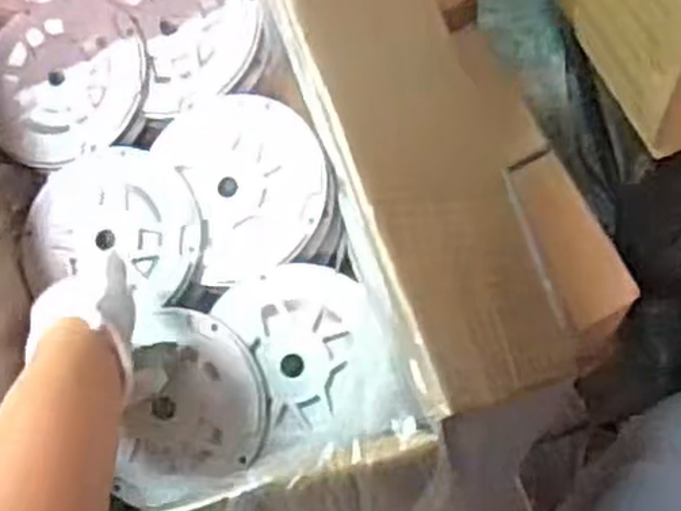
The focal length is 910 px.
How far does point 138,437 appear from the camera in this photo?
0.61 m

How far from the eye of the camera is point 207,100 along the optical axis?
685 mm

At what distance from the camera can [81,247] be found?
0.66m

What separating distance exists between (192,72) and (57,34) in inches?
4.52

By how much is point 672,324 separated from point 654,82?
75.3 cm

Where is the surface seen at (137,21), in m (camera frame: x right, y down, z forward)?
(-0.156, -0.176, 0.711)

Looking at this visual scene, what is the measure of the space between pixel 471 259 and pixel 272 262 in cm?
20.1

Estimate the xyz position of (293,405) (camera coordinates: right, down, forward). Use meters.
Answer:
(-0.033, 0.103, 0.614)

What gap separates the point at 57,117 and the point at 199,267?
16.9cm

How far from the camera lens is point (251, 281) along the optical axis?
63.8cm

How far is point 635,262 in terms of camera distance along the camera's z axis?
1275 mm

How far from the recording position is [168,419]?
615mm

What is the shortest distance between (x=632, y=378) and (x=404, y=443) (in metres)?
0.85

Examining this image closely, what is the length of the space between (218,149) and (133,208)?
0.07 metres

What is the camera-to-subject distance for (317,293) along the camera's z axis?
624 millimetres

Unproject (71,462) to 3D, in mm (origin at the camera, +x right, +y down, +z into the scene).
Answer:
(-134, 102, 433)

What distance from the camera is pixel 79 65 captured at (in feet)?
2.31

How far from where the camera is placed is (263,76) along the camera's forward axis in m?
0.71
